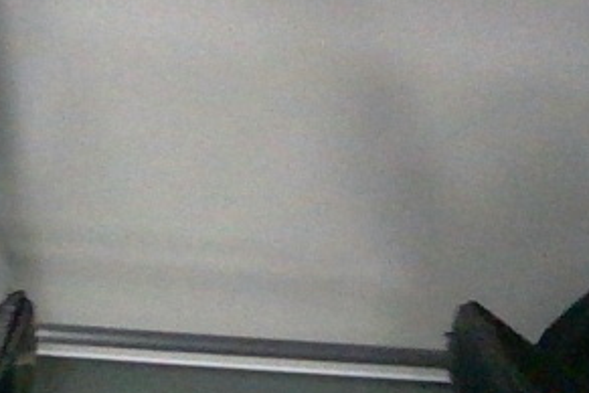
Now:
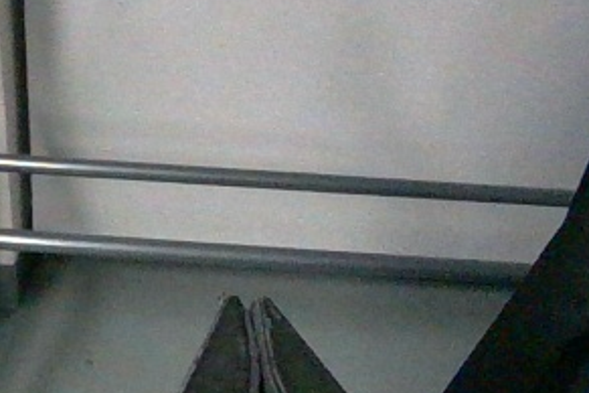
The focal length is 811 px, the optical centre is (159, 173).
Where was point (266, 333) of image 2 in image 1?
on the gripper
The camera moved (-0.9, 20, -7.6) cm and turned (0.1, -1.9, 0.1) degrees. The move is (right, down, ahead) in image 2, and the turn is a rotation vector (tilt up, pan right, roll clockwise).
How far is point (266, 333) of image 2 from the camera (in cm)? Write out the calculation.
In image 1: it moves with the camera, so can't triangulate
Depth ≈ 9.0 cm
